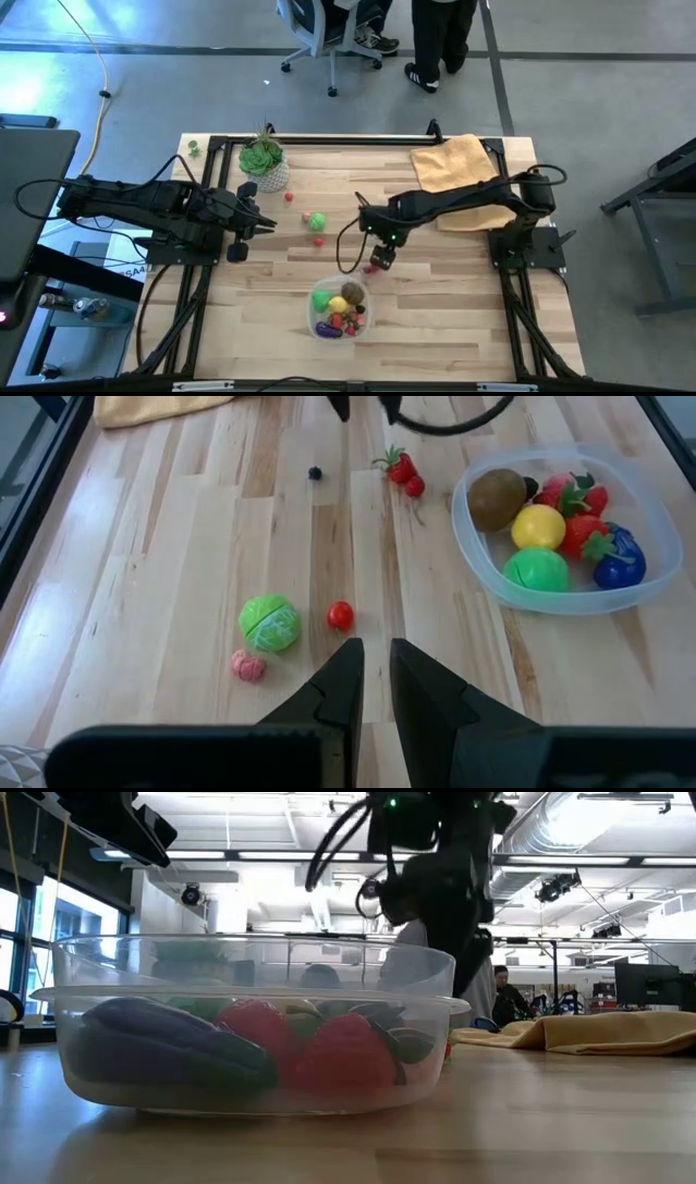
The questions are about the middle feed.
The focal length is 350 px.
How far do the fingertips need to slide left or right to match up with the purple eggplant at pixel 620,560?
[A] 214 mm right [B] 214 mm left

A

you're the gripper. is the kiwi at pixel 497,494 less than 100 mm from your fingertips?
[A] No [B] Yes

A

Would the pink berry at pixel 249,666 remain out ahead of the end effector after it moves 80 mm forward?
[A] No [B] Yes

B

